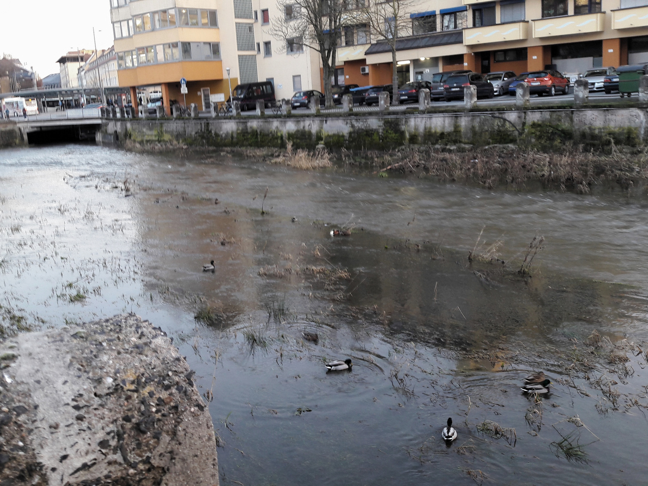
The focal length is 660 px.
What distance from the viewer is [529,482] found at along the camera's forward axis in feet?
16.1

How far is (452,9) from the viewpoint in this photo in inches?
1737

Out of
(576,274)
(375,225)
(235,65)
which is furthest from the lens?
(235,65)

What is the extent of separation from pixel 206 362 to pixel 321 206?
34.9ft

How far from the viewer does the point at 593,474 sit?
5.04 meters

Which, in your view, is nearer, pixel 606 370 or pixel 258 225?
pixel 606 370

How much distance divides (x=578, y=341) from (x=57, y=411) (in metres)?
7.29

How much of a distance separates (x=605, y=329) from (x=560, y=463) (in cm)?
332

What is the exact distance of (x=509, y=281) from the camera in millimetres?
10117

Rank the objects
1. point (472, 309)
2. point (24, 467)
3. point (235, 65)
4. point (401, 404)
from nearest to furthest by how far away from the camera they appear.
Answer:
point (24, 467)
point (401, 404)
point (472, 309)
point (235, 65)

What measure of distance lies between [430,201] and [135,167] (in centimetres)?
1607

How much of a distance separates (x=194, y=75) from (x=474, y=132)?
2919 cm

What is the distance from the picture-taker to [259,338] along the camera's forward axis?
7.70 metres

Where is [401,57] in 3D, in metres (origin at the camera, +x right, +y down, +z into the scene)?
(5.24, -12.69, 45.47)

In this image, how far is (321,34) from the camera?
34312 millimetres

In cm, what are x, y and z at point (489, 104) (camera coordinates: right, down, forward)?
(629, -530, 2562)

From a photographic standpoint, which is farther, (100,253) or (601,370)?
(100,253)

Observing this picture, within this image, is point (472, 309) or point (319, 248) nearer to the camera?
point (472, 309)

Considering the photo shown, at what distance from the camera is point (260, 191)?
20213 millimetres

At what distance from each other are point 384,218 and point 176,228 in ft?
15.9

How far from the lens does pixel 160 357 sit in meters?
1.39

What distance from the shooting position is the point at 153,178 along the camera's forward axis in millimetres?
24522

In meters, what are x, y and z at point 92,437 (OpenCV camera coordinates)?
(-0.45, 0.37, 1.25)
